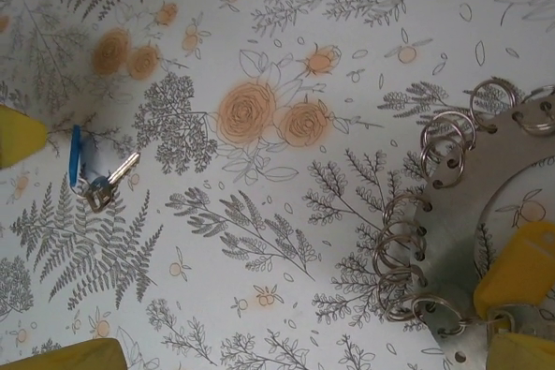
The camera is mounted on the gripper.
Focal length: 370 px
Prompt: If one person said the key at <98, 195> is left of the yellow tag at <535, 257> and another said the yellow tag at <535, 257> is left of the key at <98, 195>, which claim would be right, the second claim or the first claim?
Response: the first claim

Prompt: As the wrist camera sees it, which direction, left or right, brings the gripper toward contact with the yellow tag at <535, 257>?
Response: right

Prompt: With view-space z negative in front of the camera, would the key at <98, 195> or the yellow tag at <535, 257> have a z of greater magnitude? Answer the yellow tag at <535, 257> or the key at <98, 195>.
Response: the key

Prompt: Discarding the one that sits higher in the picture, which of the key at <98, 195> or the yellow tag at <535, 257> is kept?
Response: the yellow tag

